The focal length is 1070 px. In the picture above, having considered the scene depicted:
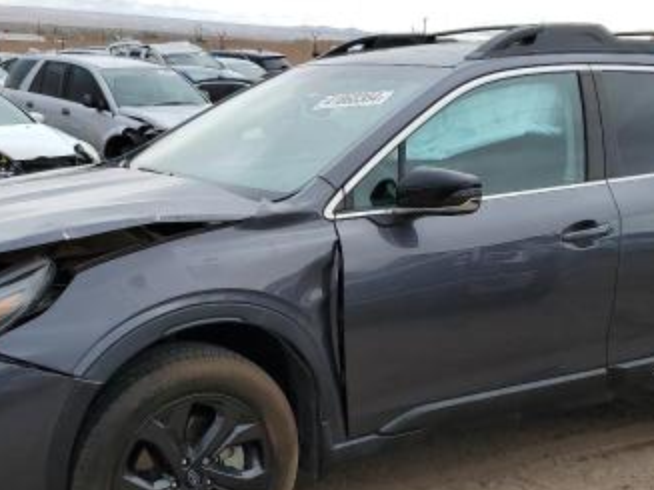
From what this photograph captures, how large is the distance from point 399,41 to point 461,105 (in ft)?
3.45

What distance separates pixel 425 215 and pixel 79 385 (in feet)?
4.35

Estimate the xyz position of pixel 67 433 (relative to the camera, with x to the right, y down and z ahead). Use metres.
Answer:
(-0.75, 0.54, 3.09)

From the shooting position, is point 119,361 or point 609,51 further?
point 609,51

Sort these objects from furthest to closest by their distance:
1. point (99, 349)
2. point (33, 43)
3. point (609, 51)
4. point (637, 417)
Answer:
point (33, 43), point (637, 417), point (609, 51), point (99, 349)

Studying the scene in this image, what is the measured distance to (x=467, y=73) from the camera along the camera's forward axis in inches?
158

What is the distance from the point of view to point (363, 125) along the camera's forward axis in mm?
3901

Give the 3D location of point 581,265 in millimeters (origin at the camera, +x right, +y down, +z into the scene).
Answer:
(962, 76, 4064)

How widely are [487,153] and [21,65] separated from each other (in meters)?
11.9

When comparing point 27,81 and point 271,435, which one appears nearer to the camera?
point 271,435

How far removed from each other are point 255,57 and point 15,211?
2607 cm

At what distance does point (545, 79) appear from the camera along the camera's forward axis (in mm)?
4208

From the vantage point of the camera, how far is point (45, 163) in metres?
10.3

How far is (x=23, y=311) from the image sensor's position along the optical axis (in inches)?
121

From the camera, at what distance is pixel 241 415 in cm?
341

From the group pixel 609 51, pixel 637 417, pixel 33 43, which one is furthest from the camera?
pixel 33 43

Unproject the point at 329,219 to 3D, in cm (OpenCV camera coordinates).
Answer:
(1, -9, 361)

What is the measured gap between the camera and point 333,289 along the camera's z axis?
354 cm

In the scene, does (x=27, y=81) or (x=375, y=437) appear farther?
(x=27, y=81)

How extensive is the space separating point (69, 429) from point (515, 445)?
234 centimetres

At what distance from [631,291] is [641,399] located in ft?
4.76

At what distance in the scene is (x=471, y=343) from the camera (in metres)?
3.83

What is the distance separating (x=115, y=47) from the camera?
2942 cm
